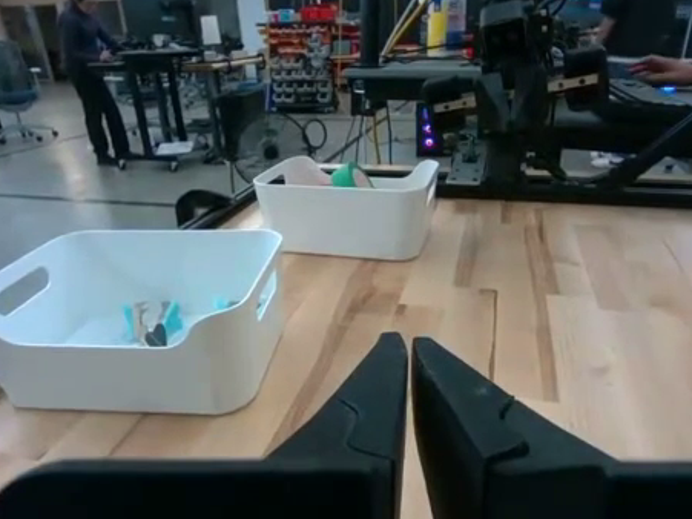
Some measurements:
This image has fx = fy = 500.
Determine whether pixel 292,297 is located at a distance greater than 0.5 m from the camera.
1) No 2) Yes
1
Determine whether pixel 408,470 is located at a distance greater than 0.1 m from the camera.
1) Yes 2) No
1
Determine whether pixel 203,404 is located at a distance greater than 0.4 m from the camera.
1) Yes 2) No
2
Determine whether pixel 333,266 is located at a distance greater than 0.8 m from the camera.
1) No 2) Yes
1
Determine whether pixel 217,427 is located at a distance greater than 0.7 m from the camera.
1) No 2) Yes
1
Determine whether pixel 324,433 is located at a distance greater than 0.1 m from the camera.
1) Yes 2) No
2
